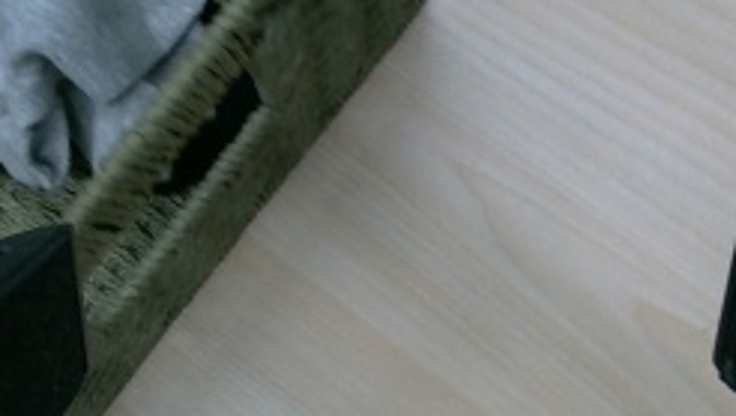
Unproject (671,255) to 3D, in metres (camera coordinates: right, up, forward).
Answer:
(0.114, -0.018, 0.248)

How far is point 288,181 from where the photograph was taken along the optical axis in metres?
0.257

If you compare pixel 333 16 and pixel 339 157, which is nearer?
pixel 333 16

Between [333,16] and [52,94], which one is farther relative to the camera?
[52,94]

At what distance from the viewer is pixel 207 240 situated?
0.703ft

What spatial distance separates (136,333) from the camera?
0.213 m

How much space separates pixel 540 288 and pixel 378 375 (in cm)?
6.9

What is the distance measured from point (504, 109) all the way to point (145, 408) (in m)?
0.182

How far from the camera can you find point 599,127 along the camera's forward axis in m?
0.256

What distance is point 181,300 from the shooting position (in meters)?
0.234

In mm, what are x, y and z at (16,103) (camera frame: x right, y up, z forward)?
(-113, 34, 204)

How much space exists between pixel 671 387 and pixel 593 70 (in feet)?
0.405

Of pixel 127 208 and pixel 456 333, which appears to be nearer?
pixel 127 208

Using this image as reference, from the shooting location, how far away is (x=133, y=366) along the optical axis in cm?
23.6

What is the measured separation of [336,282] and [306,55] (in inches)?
3.86

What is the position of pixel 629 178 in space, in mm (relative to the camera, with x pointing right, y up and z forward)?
(100, 12, 253)

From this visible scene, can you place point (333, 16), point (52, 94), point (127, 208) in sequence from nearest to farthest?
point (127, 208) < point (333, 16) < point (52, 94)

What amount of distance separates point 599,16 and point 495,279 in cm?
11.3

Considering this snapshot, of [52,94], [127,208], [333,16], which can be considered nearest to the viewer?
[127,208]

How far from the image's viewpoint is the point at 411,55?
0.263 meters

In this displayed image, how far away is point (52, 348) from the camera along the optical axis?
0.079 m

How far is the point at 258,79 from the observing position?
16.8 cm

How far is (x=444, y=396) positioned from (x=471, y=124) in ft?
0.344
